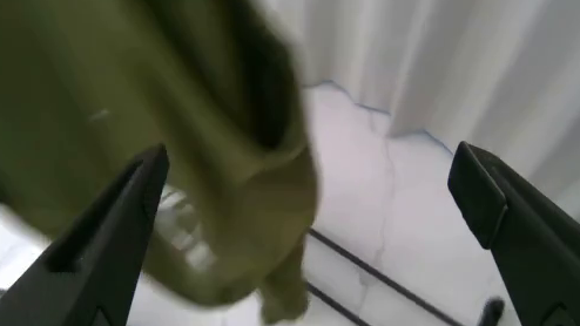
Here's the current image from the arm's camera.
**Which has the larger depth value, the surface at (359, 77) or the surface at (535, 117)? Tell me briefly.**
Probably the surface at (359, 77).

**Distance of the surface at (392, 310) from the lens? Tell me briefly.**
102cm.

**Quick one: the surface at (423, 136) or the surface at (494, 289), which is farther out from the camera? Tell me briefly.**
That's the surface at (423, 136).

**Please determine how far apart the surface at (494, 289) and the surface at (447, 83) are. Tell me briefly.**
roughly 62cm

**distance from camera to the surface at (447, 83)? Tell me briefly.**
I'd estimate 121cm.

